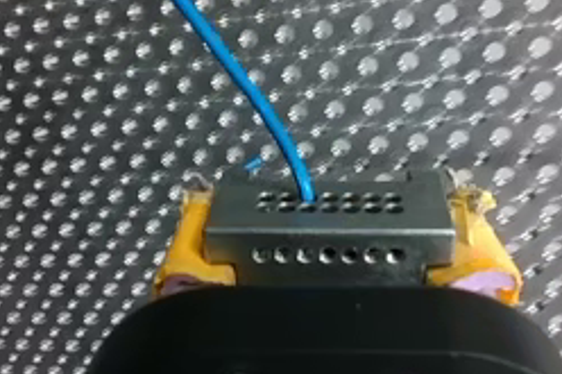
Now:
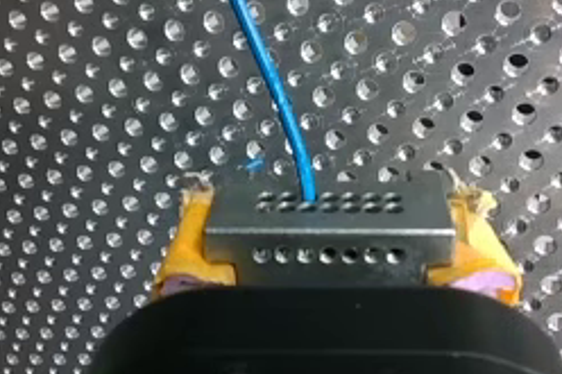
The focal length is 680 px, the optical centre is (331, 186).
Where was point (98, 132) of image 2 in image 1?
[20, 349]
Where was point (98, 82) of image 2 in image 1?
[25, 317]
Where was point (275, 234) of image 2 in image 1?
moved
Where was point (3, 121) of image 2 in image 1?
out of view
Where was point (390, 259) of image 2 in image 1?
moved
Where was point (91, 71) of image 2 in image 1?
[21, 308]
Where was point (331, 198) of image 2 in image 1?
on the gripper
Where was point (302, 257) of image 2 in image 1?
moved
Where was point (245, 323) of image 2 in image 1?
on the gripper
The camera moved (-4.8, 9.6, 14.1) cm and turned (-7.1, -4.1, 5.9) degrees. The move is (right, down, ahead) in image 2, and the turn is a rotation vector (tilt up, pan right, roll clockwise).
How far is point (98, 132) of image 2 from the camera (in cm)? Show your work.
Same point in image 1: (20, 349)
Lens distortion: small
Corrected for the turn = (20, 349) rotated by (7.1, 4.1, -5.9) degrees = (97, 286)
Shift in y = 286 - 132 = 154 px
Pixels from centre = 286 - 186 = 100 px
Depth = (focal length * move down - pixels from centre * move ahead) / shift = (680 * 9.6 - 100 * 14.1) / 154 = (6528 - 1410) / 154 = 5118 / 154 = 33.2 cm
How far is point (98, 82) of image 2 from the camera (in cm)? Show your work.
Same point in image 1: (25, 317)
Lens distortion: small
Corrected for the turn = (25, 317) rotated by (7.1, 4.1, -5.9) degrees = (97, 256)
Shift in y = 256 - 82 = 174 px
Pixels from centre = 256 - 186 = 70 px
Depth = (focal length * move down - pixels from centre * move ahead) / shift = (680 * 9.6 - 70 * 14.1) / 174 = (6528 - 987) / 174 = 5541 / 174 = 31.8 cm
